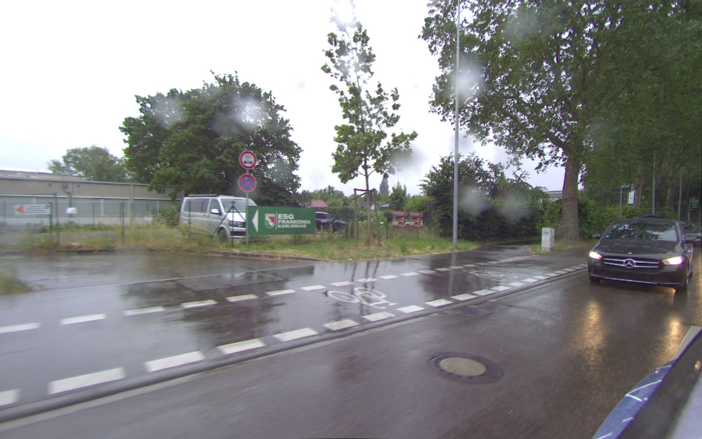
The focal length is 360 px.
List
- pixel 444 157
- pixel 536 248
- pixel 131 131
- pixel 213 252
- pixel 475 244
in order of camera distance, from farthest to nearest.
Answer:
pixel 131 131
pixel 444 157
pixel 475 244
pixel 536 248
pixel 213 252

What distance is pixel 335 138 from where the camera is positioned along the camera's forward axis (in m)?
13.3

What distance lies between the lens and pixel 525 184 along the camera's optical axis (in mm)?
53126

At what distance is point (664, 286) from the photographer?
26.3 feet

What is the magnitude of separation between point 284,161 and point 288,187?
279cm

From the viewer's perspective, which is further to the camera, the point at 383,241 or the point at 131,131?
the point at 131,131

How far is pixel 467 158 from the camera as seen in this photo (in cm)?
1991

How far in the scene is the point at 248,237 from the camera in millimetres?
13289

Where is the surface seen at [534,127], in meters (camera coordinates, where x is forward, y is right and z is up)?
(16.91, 8.78, 3.91)

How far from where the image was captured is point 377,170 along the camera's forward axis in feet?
42.3

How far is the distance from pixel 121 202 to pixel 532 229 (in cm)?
3649

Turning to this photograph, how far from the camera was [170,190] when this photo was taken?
124ft

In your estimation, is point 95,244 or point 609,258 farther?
point 95,244

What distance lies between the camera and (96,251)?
12.5m

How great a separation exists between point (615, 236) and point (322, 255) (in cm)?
733

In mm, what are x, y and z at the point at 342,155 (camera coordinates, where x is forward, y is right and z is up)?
(12438, -123, 1967)

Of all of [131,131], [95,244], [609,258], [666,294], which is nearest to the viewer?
[666,294]

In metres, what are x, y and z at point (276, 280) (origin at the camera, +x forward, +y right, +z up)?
(13.08, -2.50, -2.25)

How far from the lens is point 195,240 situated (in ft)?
41.9

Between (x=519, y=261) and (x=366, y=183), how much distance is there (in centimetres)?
569

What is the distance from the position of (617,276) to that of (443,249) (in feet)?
20.0

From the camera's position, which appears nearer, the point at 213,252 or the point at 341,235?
the point at 213,252

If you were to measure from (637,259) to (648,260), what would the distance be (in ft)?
0.58
